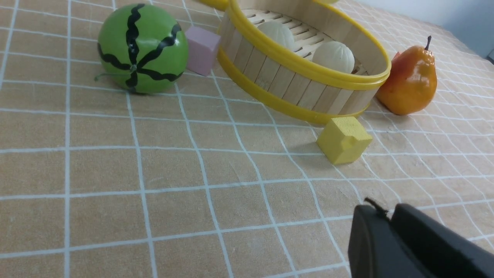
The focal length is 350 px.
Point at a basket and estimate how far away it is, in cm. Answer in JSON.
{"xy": [314, 93], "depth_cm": 37.2}
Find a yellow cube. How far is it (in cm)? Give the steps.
Pixel: (344, 141)
Opposite edges: (326, 157), (360, 123)
Size in pixels = sqrt((360 - 326)^2 + (157 - 123)^2) = 48 px
Physical size ≈ 4.9 cm
Distance = focal length * physical size / size in pixels = 350 * 4.9 / 48 = 35.7 cm
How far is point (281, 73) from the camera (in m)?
0.369
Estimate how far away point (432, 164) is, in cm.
46.6
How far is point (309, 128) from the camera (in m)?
0.408
